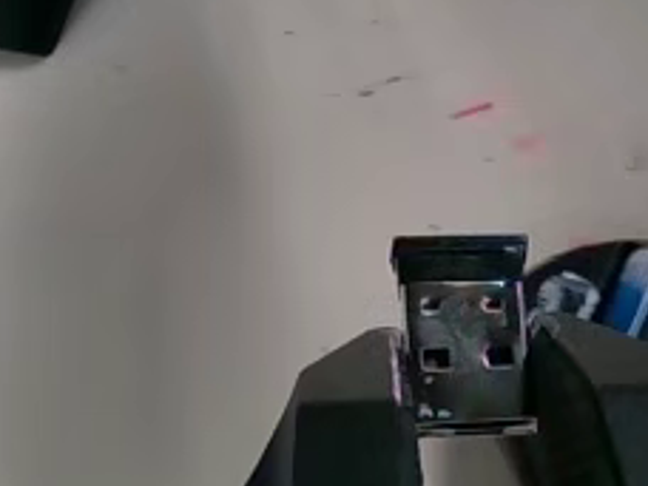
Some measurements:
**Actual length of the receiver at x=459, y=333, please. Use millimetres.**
19mm

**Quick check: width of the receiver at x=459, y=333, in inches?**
0.4in

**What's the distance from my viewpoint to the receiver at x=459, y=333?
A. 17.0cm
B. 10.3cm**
B

